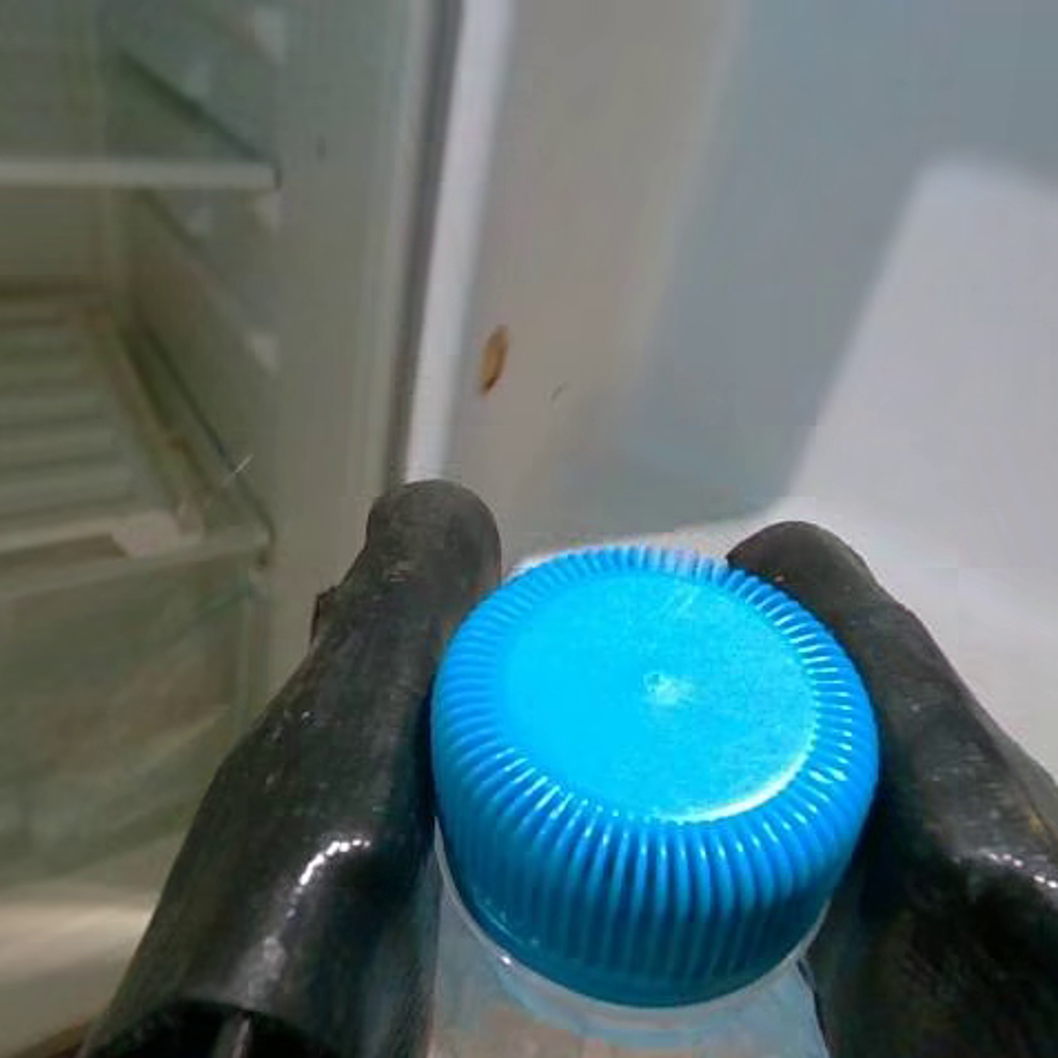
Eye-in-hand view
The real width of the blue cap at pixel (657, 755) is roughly 3.2 centimeters.
